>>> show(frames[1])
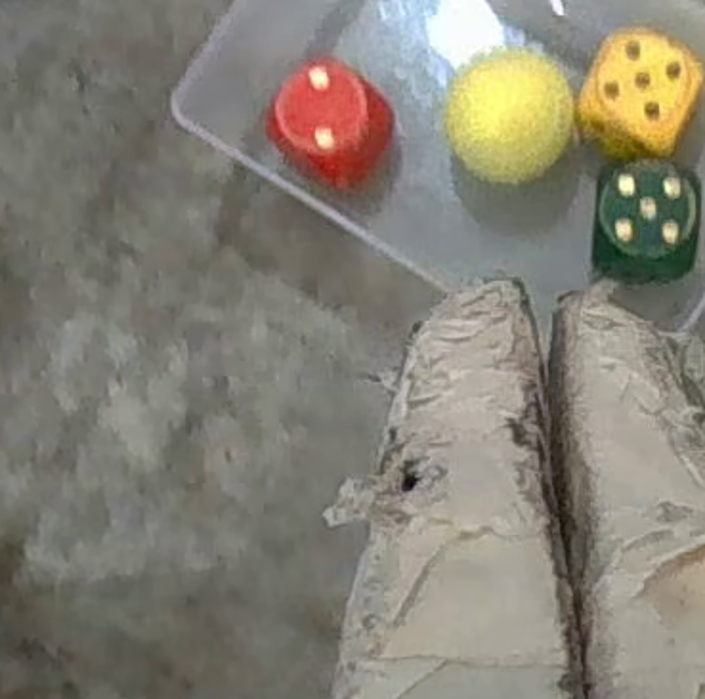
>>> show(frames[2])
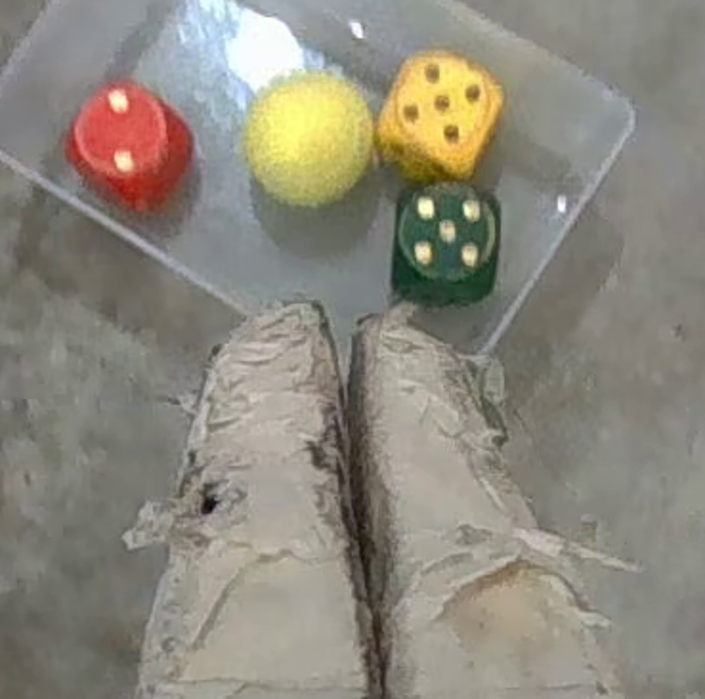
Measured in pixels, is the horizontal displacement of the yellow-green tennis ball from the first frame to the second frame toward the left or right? left
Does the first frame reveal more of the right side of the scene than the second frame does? no
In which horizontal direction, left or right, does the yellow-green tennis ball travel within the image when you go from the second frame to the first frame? right
